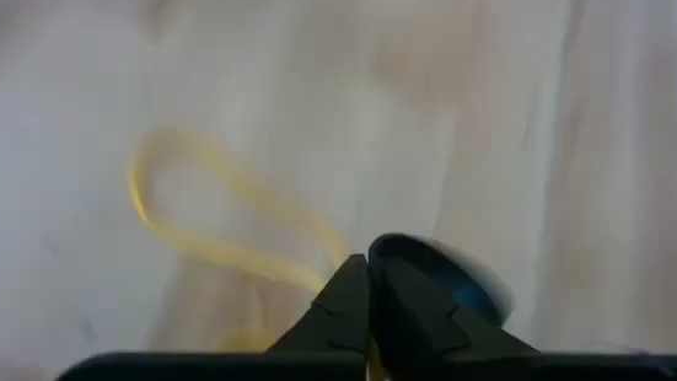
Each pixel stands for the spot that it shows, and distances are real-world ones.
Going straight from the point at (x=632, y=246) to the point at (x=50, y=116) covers 22.5 centimeters.
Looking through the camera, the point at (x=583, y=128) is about 17.3 centimeters away.
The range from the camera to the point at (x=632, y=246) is 16.0 centimeters.
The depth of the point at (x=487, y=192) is 15.6 centimeters.
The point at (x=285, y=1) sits 16.6 centimeters from the camera.
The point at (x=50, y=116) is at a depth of 13.6 centimeters.
